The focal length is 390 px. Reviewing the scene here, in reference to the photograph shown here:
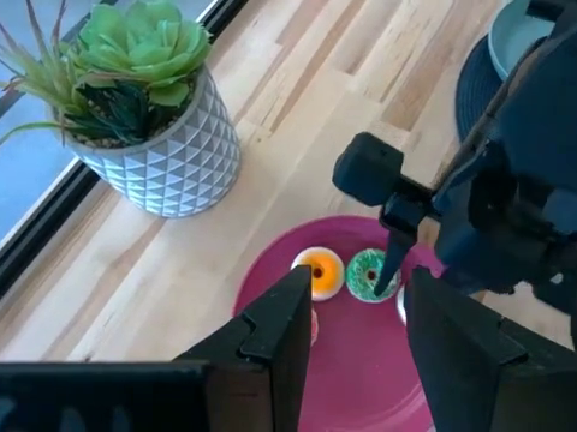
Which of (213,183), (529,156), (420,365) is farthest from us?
(213,183)

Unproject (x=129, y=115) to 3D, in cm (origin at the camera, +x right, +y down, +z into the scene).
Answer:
(-11.3, -7.2, 29.2)

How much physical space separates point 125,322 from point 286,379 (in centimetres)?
35.8

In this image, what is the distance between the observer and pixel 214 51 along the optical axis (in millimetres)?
507

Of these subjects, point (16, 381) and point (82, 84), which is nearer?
point (16, 381)

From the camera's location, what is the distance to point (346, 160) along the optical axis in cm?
25.6

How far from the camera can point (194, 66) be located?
0.312 metres

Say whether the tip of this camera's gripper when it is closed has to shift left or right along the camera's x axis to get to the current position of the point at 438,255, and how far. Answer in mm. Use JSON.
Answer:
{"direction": "right", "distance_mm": 65}

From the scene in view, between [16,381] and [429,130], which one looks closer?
[16,381]

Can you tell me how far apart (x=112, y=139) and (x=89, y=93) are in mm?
38

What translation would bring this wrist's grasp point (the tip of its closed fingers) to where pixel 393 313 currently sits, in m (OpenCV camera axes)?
(0.074, 0.069, 0.238)

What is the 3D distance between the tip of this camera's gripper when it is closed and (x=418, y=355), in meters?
0.024

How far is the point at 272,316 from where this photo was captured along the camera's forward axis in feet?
0.242

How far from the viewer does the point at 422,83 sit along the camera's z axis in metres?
0.450

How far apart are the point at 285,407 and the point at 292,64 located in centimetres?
47.0

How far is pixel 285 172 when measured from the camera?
42.6cm

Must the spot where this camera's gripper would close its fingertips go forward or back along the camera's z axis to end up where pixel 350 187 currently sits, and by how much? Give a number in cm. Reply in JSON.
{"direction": "forward", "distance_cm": 14.9}

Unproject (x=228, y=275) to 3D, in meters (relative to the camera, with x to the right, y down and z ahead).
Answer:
(-0.057, 0.058, 0.389)

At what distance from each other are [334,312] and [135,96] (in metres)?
0.239

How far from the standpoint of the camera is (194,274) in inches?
15.50

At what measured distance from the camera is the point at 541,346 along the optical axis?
0.196 ft

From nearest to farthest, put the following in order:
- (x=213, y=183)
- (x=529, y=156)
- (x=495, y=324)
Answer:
(x=495, y=324) → (x=529, y=156) → (x=213, y=183)

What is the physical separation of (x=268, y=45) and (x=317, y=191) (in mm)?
219

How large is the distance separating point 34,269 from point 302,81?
0.354 metres

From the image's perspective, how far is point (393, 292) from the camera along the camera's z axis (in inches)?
13.61

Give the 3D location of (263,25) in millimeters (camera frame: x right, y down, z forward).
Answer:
(-31, -249, 515)
